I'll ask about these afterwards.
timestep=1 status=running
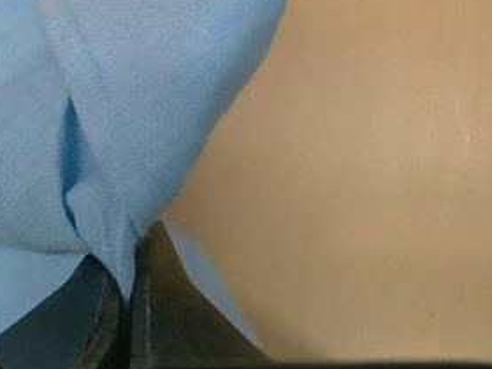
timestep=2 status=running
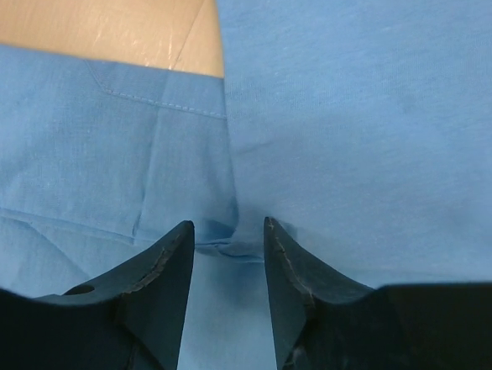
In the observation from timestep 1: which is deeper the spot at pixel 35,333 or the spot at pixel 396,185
The spot at pixel 396,185 sits farther back.
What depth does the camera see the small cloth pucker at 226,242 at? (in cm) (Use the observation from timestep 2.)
16 cm or so.
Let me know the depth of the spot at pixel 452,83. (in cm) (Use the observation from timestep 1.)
It's 30 cm away.
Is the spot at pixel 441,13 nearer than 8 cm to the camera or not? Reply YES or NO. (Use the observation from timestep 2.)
NO
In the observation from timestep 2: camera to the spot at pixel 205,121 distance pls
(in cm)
Roughly 15 cm from the viewpoint.
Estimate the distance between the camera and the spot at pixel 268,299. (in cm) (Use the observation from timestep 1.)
31 cm.
